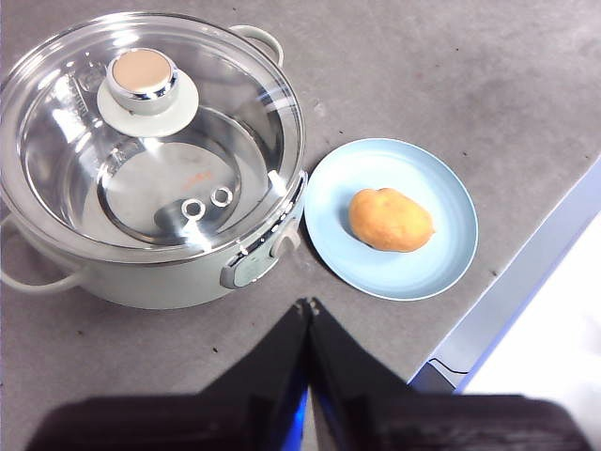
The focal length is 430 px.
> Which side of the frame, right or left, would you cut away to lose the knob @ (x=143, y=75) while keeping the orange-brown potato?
left
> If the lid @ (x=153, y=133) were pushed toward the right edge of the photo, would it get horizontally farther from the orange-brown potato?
no
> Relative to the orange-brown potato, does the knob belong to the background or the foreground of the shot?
the foreground
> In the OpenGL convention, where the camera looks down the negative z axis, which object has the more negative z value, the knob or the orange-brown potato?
the orange-brown potato
